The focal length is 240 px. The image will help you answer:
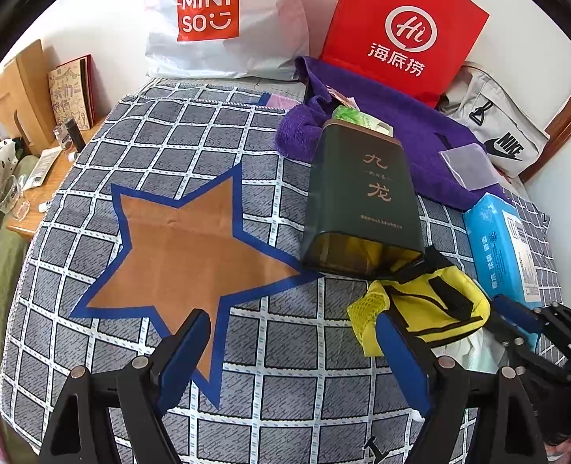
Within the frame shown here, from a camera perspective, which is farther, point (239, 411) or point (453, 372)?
point (239, 411)

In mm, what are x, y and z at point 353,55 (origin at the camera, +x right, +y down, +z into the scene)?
(105, -284, 302)

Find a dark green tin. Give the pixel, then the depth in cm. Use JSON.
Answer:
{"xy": [360, 195], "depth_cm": 15.4}

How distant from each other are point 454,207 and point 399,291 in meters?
0.176

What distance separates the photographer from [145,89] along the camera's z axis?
274mm

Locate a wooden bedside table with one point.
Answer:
(33,195)

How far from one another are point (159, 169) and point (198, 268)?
0.111m

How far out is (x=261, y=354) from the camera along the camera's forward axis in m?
0.148

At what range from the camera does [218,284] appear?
0.168 meters

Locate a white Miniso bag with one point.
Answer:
(226, 25)

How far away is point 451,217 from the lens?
0.839 ft

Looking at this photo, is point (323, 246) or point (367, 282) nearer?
point (323, 246)

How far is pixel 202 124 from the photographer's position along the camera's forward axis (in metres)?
0.247

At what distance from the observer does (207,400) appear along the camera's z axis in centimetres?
12.7

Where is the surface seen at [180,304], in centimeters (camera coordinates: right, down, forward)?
(-7.5, 5.1, 15.6)

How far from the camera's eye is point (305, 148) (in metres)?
0.228

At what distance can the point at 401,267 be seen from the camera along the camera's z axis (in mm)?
167

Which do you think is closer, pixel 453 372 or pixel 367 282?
pixel 453 372

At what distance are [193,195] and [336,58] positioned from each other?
1.041 feet

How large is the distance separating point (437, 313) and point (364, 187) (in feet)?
0.334
